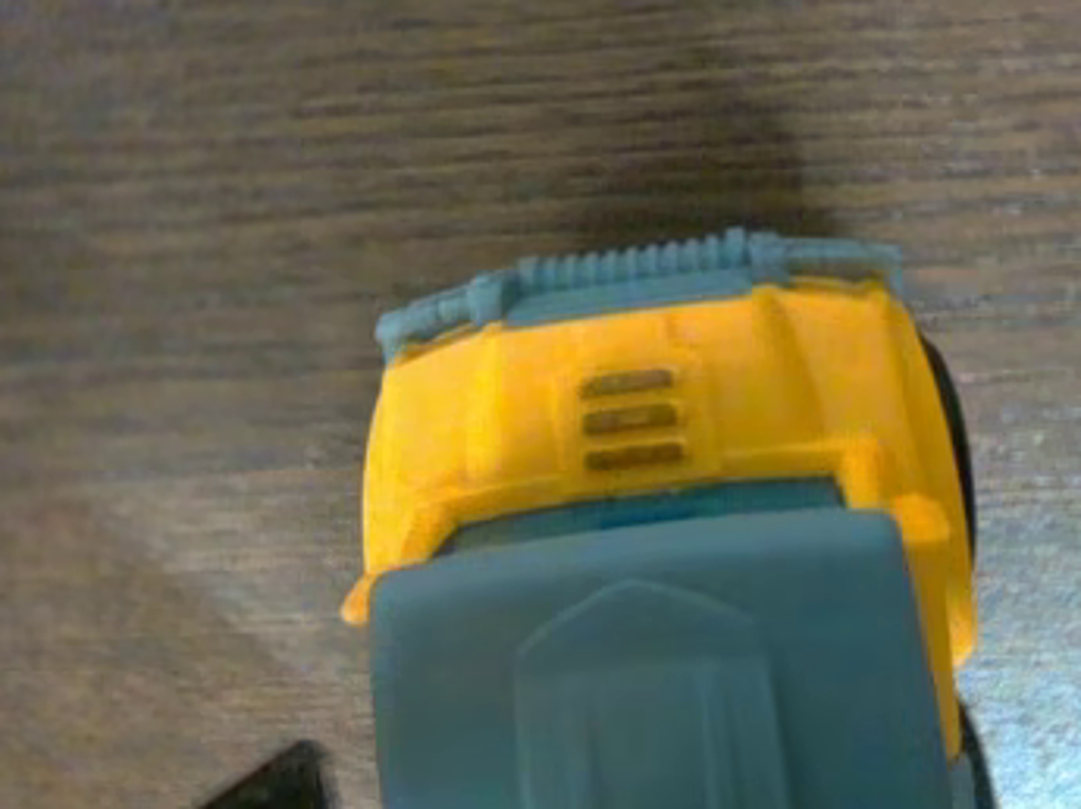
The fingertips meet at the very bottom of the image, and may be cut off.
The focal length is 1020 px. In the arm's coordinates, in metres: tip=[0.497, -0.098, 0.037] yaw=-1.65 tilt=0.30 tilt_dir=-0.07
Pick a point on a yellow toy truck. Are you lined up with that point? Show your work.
Yellow toy truck: pixel (662, 594)
Going straight down, the gripper lands at: (691, 803)
Error right in the picture ≈ -0.002 m
Error up in the picture ≈ 0.026 m
Picture right, in the arm's axes = (cos(yaw), sin(yaw)) = (cos(-1.65), sin(-1.65)) = (-0.079, -0.997)
Picture up, in the arm's axes = (-sin(yaw), cos(yaw)) = (0.997, -0.079)
Move = error right × picture right + error up × picture up = -0.002 × (-0.079, -0.997) + 0.026 × (0.997, -0.079) = (0.026, 0.000) m
Goal = tip + move = (0.497, -0.098) + (0.026, 0.000) = (0.523, -0.098) m
Distance to move = √(0.026² + 0.000²) = 0.026 m
Lined up (within 0.02 m)? 0.026 ≥ 0.02, so no
